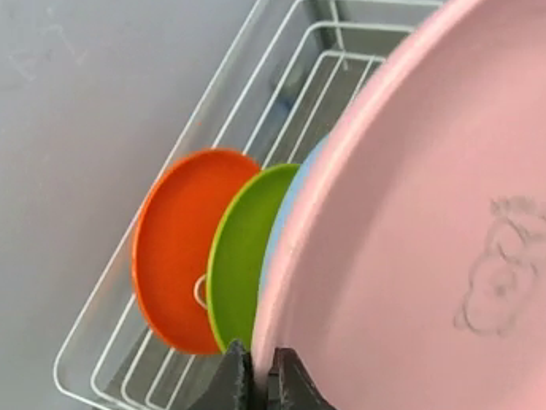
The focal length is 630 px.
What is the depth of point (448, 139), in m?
0.157
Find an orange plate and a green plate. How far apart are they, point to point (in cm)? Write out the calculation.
Orange plate: at (184, 207), depth ≈ 42.3 cm
Green plate: at (240, 237), depth ≈ 39.6 cm
Gap across the image ≈ 4.5 cm
Depth gap = 42.3 − 39.6 = 2.7 cm
Straight-line distance = √(gap across the image² + depth gap²) = √(4.5² + 2.7²) = 5.2 cm
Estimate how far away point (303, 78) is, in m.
0.600
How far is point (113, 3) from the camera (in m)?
0.421
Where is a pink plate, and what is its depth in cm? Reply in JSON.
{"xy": [522, 237], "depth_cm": 18.4}
